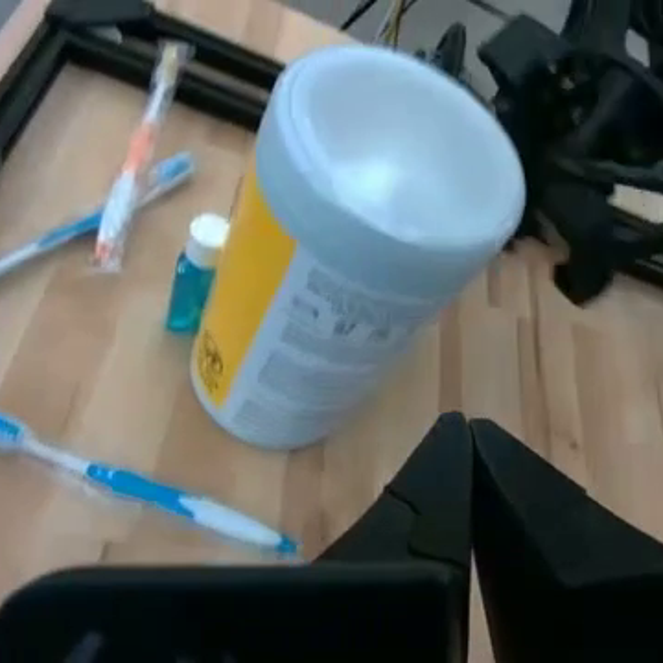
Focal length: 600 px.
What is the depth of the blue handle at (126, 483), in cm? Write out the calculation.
Physical span: about 5.0 cm
Opposite edges: (86, 470), (179, 501)
Span in pixels = sqrt((179 - 86)^2 + (501 - 470)^2) = 98 px
Depth = focal length * physical span / span in pixels = 600 * 5.0 / 98 = 30.6 cm
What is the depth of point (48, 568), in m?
0.287
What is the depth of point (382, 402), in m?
0.414
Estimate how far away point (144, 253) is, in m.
0.389
